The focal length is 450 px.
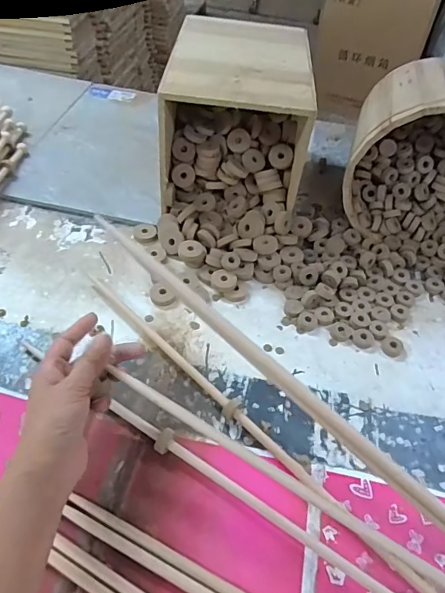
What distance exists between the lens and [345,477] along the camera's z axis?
1.520ft

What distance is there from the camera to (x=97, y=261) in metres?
0.644

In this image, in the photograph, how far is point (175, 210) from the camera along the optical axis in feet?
2.251

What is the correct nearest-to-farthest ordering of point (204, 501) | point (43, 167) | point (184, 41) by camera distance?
point (204, 501)
point (184, 41)
point (43, 167)

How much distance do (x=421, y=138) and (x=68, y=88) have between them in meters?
0.696

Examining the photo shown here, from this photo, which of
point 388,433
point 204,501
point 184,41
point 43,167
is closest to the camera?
point 204,501

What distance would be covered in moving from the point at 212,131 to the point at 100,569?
56.8 cm

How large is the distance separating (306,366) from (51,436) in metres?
0.312

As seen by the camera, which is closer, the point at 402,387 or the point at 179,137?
the point at 402,387

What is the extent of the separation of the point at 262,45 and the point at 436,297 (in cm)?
45.1

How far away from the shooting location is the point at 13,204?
0.707 m

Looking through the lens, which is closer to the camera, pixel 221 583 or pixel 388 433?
pixel 221 583

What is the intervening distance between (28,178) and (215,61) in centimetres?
35.1

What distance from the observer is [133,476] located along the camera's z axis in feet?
1.484

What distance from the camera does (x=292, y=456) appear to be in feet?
1.544

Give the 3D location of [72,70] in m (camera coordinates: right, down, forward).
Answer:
(-0.355, -0.536, 1.070)

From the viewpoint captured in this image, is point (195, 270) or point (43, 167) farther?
point (43, 167)

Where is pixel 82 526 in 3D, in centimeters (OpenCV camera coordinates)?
(-12.7, 21.0, 41.2)

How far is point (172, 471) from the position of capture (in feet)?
1.515

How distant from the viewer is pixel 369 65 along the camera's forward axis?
6.508 ft

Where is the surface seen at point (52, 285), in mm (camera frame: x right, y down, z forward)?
(-229, -14, 608)

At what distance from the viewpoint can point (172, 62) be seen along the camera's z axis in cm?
61.5

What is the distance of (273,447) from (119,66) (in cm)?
122.3
